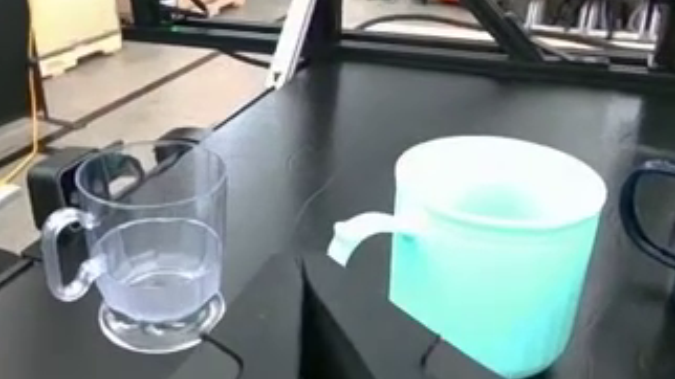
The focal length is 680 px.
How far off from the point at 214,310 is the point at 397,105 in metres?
0.340

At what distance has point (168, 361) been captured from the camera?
32.5cm

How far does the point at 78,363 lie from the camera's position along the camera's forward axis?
0.319 meters

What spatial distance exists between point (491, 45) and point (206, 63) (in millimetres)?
2848

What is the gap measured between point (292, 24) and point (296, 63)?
4.2 centimetres

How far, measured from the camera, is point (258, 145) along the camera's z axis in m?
0.558

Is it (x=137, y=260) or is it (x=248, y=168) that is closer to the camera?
(x=137, y=260)

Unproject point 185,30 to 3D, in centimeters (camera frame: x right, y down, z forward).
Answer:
(-19.0, -19.9, 82.0)

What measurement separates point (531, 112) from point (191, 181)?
387 millimetres

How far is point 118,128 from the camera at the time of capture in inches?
105.52

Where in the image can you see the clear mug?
(143, 246)

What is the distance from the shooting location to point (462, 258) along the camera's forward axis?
29.6 cm

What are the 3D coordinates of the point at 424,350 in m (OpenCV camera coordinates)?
(0.009, 0.017, 0.074)

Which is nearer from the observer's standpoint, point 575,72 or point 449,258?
point 449,258

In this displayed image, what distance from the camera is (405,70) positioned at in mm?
739

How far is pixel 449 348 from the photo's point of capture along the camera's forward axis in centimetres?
7.5

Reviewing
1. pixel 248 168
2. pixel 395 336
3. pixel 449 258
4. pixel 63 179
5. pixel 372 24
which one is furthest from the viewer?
pixel 372 24

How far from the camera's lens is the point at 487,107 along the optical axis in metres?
0.640
